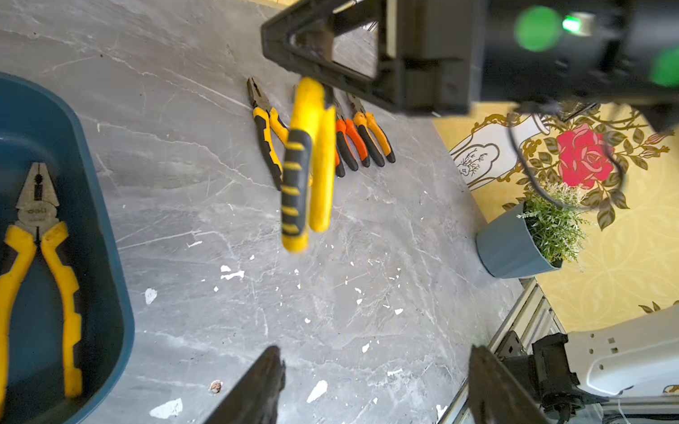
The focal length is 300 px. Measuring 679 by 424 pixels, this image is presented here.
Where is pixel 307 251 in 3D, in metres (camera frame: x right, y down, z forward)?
(-0.039, 0.046, 0.401)

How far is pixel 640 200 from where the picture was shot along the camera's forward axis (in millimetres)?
554

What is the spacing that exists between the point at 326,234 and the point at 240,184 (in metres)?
0.128

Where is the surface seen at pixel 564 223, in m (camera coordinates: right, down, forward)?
(0.409, 0.019, 0.506)

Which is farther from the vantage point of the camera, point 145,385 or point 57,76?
point 57,76

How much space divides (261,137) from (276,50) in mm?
276

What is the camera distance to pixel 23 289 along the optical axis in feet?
0.857

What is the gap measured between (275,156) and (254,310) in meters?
0.184

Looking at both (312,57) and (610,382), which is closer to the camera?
(312,57)

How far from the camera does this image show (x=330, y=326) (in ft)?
1.242

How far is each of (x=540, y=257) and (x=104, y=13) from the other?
2.376 ft

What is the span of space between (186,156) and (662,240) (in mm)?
855

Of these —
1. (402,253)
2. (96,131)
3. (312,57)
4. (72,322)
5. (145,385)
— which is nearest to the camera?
(312,57)

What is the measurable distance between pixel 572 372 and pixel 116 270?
0.503 meters

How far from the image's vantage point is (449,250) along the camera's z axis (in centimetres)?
56.6

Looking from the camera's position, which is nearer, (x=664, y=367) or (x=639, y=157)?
(x=664, y=367)

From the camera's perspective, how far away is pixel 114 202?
31.3cm

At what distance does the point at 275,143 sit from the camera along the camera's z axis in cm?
44.3

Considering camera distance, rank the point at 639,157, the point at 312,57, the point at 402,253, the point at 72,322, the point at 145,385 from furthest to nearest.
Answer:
the point at 639,157 > the point at 402,253 > the point at 145,385 > the point at 72,322 > the point at 312,57

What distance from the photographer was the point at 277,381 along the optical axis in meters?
0.103

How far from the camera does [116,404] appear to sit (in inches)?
10.36

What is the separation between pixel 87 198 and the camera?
257mm

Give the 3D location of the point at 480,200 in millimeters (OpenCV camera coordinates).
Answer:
(373, -29, 759)
